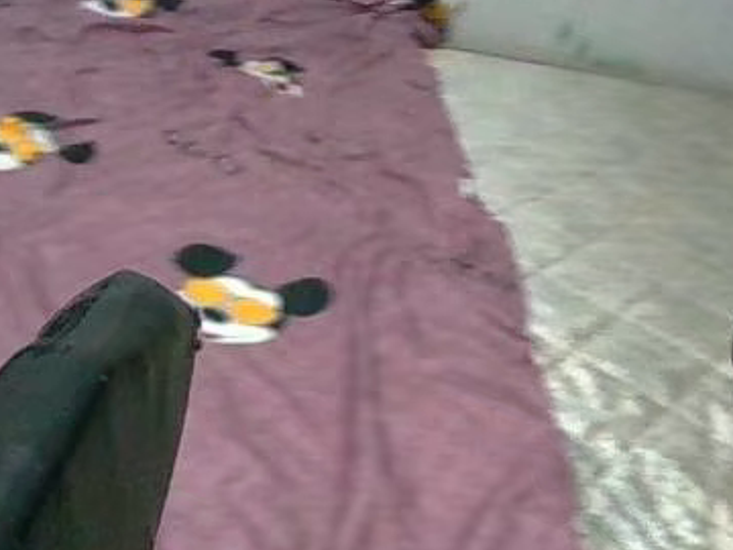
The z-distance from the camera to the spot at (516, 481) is 534 mm.
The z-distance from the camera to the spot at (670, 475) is 610 mm.
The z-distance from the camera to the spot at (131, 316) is 87 mm.
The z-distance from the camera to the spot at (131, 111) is 900 mm.
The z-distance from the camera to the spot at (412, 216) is 823 mm.
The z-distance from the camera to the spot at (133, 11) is 1098 mm.
